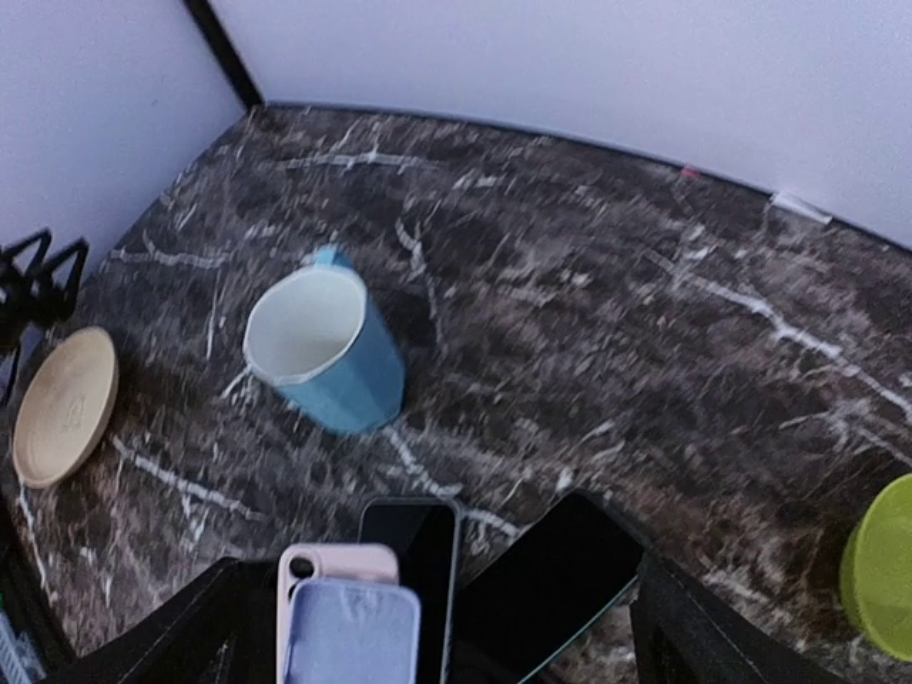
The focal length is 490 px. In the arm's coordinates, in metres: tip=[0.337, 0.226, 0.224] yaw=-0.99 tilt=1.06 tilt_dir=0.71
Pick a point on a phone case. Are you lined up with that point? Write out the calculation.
Phone case: at (346, 562)
Where the gripper would land if lowered straight down: (520, 619)
Gap right in the picture ≈ -0.102 m
Gap up in the picture ≈ 0.034 m
Picture right, in the arm's axes = (cos(yaw), sin(yaw)) = (cos(-0.99), sin(-0.99)) = (0.549, -0.836)
Picture up, in the arm's axes = (-sin(yaw), cos(yaw)) = (0.836, 0.549)
Move = gap right × picture right + gap up × picture up = -0.102 × (0.549, -0.836) + 0.034 × (0.836, 0.549) = (-0.028, 0.104) m
New position = tip + move = (0.337, 0.226) + (-0.028, 0.104) = (0.309, 0.330) m
Distance to move = √((-0.028)² + 0.104²) = 0.108 m
Lined up (within 0.02 m)? 0.108 ≥ 0.02, so no
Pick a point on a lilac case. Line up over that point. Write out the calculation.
Lilac case: at (352, 634)
Where the gripper would land if lowered straight down: (520, 619)
Gap right in the picture ≈ -0.095 m
Gap up in the picture ≈ -0.010 m
Picture right, in the arm's axes = (cos(yaw), sin(yaw)) = (cos(-0.99), sin(-0.99)) = (0.549, -0.836)
Picture up, in the arm's axes = (-sin(yaw), cos(yaw)) = (0.836, 0.549)
Move = gap right × picture right + gap up × picture up = -0.095 × (0.549, -0.836) + (-0.010) × (0.836, 0.549) = (-0.061, 0.074) m
New position = tip + move = (0.337, 0.226) + (-0.061, 0.074) = (0.276, 0.300) m
Distance to move = √((-0.061)² + 0.074²) = 0.096 m
Lined up before the move (within 0.02 m)? 0.096 ≥ 0.02, so no
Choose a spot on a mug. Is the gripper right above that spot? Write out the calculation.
Mug: at (318, 341)
Where the gripper would land if lowered straight down: (520, 619)
Gap right in the picture ≈ -0.113 m
Gap up in the picture ≈ 0.167 m
Picture right, in the arm's axes = (cos(yaw), sin(yaw)) = (cos(-0.99), sin(-0.99)) = (0.549, -0.836)
Picture up, in the arm's axes = (-sin(yaw), cos(yaw)) = (0.836, 0.549)
Move = gap right × picture right + gap up × picture up = -0.113 × (0.549, -0.836) + 0.167 × (0.836, 0.549) = (0.078, 0.186) m
New position = tip + move = (0.337, 0.226) + (0.078, 0.186) = (0.415, 0.412) m
Distance to move = √(0.078² + 0.186²) = 0.202 m
Lined up (within 0.02 m)? 0.202 ≥ 0.02, so no
